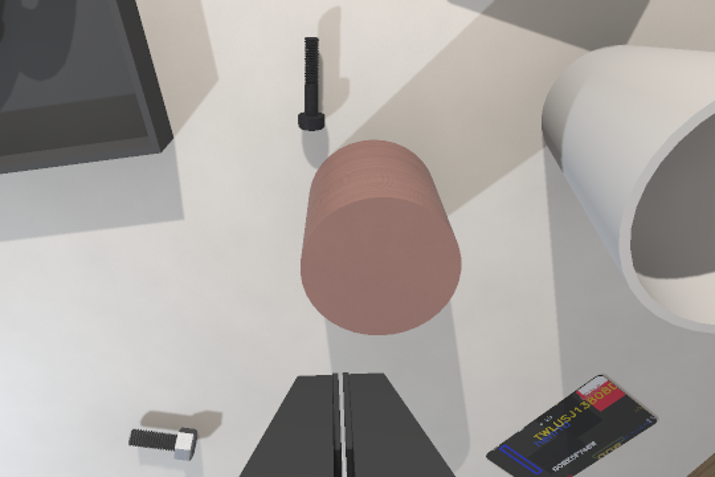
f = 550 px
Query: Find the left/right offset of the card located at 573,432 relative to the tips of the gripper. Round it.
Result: Right by 14 centimetres
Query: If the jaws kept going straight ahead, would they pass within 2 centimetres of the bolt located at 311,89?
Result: No
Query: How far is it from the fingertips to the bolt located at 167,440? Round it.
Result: 24 centimetres
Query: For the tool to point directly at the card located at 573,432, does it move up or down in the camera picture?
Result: Down
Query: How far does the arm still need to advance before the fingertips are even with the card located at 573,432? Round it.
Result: 14 centimetres
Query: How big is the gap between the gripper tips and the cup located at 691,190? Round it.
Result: 17 centimetres
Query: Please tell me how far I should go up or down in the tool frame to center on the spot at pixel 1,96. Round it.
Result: Up by 3 centimetres
